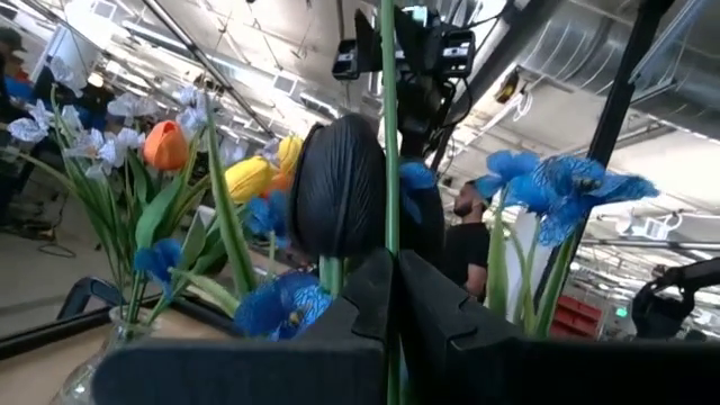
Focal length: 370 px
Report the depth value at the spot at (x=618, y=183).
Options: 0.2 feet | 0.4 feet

0.4 feet

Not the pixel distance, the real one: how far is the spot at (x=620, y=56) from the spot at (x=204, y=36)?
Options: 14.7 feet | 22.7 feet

14.7 feet

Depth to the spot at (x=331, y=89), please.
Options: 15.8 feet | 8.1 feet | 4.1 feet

15.8 feet

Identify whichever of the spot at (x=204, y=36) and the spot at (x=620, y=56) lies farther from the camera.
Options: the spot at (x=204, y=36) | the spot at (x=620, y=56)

the spot at (x=204, y=36)

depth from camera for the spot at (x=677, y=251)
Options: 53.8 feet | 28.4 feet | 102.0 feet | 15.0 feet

15.0 feet

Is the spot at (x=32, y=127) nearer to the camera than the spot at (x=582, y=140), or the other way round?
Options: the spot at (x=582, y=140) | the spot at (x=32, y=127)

the spot at (x=32, y=127)

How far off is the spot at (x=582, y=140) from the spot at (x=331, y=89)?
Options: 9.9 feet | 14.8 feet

9.9 feet

